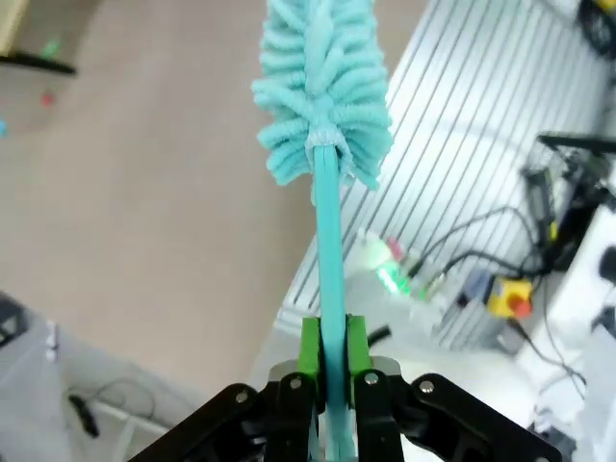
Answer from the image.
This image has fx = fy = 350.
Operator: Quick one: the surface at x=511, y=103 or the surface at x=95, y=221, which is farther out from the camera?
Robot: The surface at x=511, y=103.
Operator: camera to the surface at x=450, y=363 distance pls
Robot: Approximately 31.9 centimeters.
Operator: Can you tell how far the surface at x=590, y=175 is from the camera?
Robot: Approximately 51.2 centimeters.
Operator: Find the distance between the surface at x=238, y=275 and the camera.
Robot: Approximately 46.2 centimeters.
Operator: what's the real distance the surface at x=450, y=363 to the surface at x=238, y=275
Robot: Approximately 28.9 centimeters.
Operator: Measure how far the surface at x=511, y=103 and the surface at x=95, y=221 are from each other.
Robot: Approximately 72.9 centimeters.
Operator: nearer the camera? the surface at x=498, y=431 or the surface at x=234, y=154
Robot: The surface at x=498, y=431.
